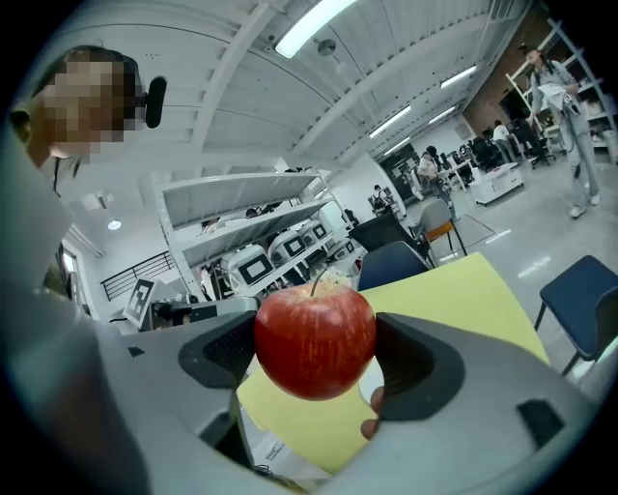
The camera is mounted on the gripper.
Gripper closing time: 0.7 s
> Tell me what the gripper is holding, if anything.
The gripper is holding a red apple between its jaws.
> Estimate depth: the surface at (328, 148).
Roughly 3.47 metres.
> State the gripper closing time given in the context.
0.7 s
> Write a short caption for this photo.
Gripper at work in a busy workshop
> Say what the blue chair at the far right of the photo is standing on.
The blue chair is standing on the shiny grey floor.
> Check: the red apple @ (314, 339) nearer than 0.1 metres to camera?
Yes.
